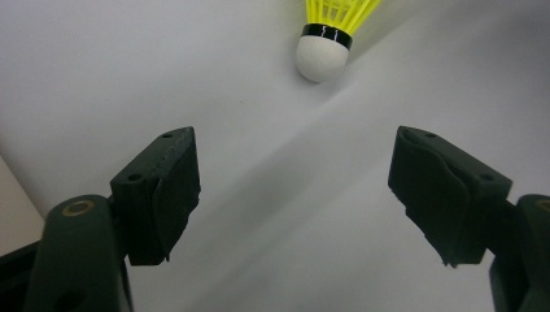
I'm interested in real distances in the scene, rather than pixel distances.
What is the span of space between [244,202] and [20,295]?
0.093m

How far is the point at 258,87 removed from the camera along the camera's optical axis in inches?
6.08

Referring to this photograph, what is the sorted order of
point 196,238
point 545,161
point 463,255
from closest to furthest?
point 463,255, point 196,238, point 545,161

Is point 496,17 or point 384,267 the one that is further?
point 496,17

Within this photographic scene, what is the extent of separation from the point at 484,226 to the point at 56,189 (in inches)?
6.88

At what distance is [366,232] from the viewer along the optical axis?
0.148 m

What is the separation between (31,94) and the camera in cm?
14.4

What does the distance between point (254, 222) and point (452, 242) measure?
0.091 meters

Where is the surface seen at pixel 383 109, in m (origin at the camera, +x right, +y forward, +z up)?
(0.062, 0.158, 0.026)

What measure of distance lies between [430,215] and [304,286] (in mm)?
82

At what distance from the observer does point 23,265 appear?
63mm

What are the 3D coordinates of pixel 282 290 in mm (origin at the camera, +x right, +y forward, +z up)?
(4, 140, -68)

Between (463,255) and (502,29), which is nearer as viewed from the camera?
(463,255)

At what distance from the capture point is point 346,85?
15.9 centimetres

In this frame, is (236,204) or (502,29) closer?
(236,204)

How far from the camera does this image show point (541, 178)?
0.160 meters

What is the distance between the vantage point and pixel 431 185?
0.268 feet

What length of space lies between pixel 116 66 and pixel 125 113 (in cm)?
2.7

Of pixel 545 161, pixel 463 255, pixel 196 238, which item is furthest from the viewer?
pixel 545 161

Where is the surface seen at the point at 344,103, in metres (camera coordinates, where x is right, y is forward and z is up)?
(0.040, 0.157, 0.029)

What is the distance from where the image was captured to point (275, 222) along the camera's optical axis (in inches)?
5.70

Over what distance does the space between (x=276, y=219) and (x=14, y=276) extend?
102 millimetres

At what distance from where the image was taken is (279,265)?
0.142 meters
